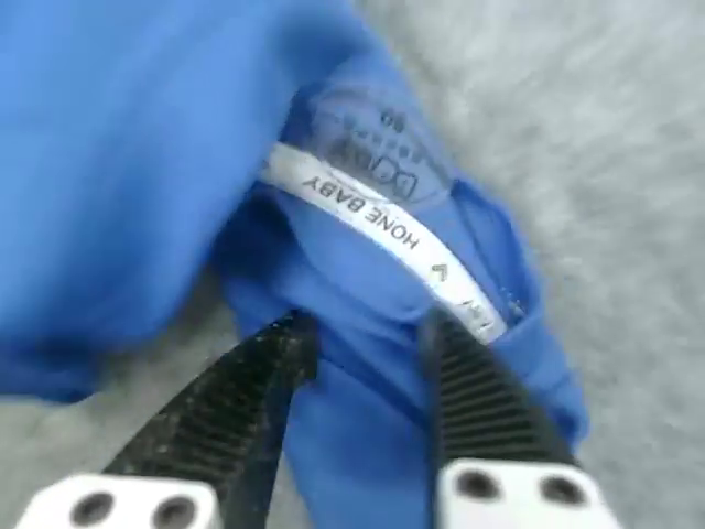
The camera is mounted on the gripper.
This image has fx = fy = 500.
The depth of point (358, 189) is 12.3 cm.
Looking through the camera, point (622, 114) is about 13.1 cm away.
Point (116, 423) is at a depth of 14.9 cm.
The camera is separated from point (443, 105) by 13.2 cm.
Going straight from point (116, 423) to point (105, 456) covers 1.2 cm.
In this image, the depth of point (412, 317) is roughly 12.5 cm.
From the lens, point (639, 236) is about 13.7 cm away.
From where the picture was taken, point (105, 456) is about 15.2 cm away.
